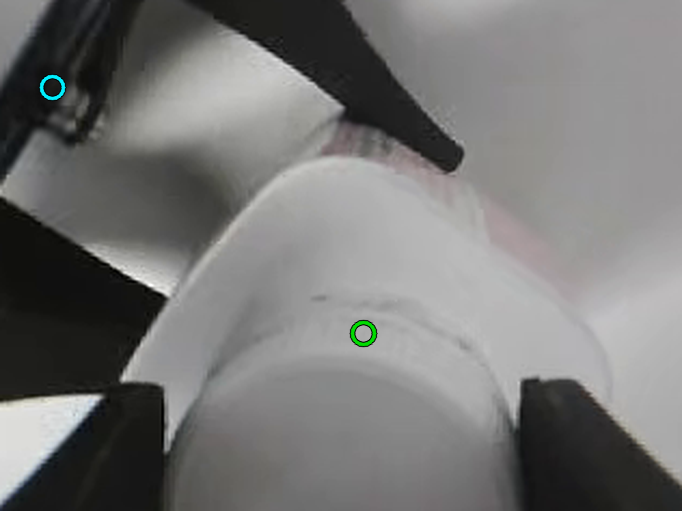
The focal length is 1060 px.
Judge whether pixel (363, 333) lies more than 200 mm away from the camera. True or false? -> False.
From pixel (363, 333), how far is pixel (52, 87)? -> 68 mm.
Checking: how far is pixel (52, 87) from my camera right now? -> 151 mm.
